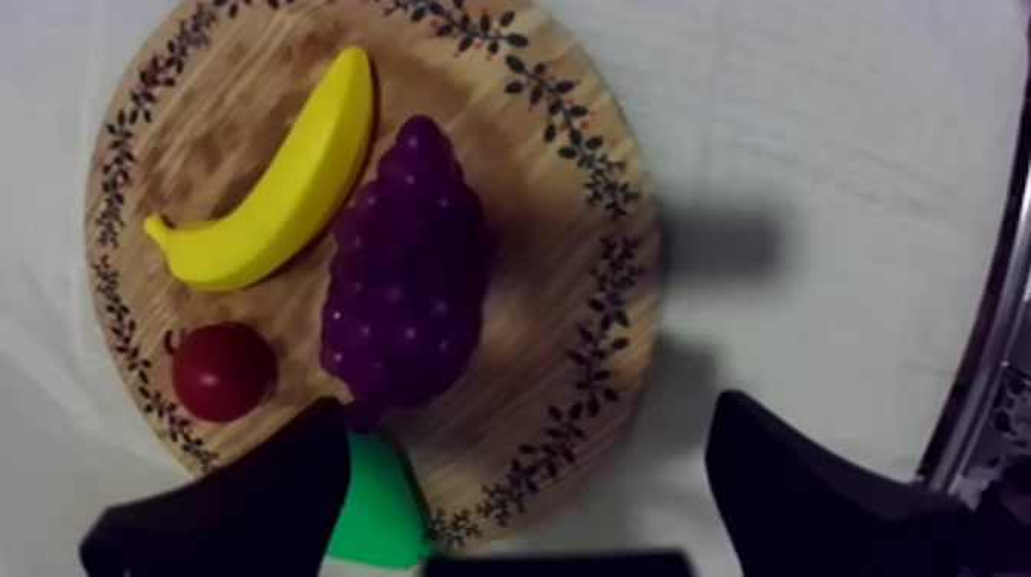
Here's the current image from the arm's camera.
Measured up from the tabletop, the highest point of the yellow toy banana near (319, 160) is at 40 mm.
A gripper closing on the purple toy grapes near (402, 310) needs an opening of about 66 mm.
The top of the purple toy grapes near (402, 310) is 55 mm above the tabletop.
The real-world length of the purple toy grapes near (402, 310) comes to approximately 117 mm.
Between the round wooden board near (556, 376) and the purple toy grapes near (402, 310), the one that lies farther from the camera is the round wooden board.
